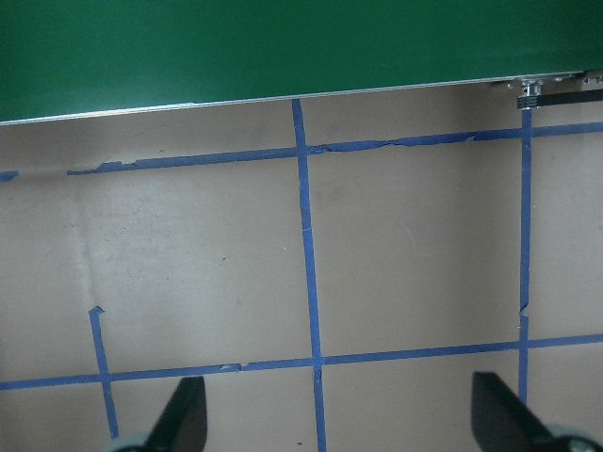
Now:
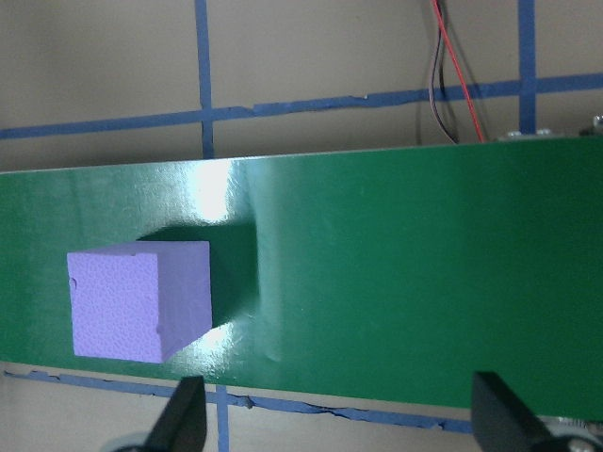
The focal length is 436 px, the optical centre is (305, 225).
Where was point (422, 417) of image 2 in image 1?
[458, 138]
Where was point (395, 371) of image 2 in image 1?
[470, 62]
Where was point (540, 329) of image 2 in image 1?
[557, 20]
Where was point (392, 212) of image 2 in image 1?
out of view
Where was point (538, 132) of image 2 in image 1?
out of view
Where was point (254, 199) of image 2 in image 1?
out of view
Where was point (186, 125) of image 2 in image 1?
out of view
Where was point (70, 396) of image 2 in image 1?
[148, 183]
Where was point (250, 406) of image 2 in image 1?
[326, 155]
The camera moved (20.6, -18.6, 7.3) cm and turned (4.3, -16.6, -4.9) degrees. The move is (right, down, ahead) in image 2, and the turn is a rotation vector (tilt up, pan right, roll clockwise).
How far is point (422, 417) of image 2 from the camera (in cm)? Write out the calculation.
In image 1: (458, 138)
Lens distortion: small
Corrected for the turn = (458, 138) rotated by (-4.3, 16.6, 4.9) degrees = (625, 182)
Disparity in y = 182 - 417 = -235 px
Pixels from centre = 182 - 225 = -43 px
Depth = (focal length × move down - pixels from centre × move ahead) / disparity = (436 × (-18.6) - (-43) × 7.3) / (-235) = (-8109.6 - (-313.9)) / (-235) = -7795.7 / (-235) = 33.2 cm
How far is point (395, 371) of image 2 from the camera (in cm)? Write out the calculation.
In image 1: (470, 62)
Lens distortion: small
Corrected for the turn = (470, 62) rotated by (-4.3, 16.6, 4.9) degrees = (645, 96)
Disparity in y = 96 - 371 = -275 px
Pixels from centre = 96 - 225 = -129 px
Depth = (focal length × move down - pixels from centre × move ahead) / disparity = (436 × (-18.6) - (-129) × 7.3) / (-275) = (-8109.6 - (-941.7)) / (-275) = -7167.9 / (-275) = 26.1 cm
